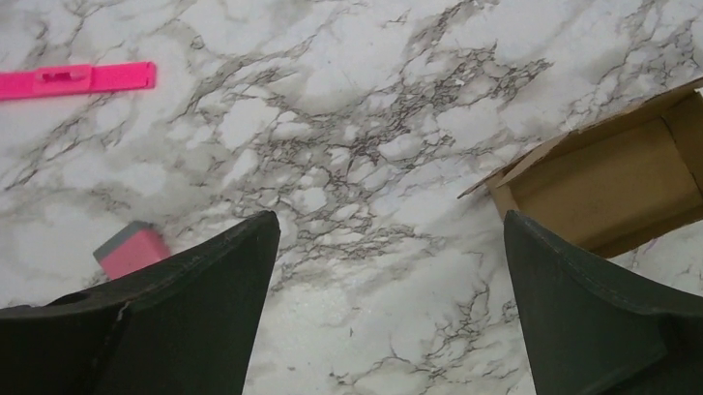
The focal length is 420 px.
Operator: To turn away from the pink eraser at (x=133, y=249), should the wrist camera pan right or left?
Robot: right
Operator: On a centred gripper, which side is a bumper pad against the pink eraser least needed, left or right?
Robot: right
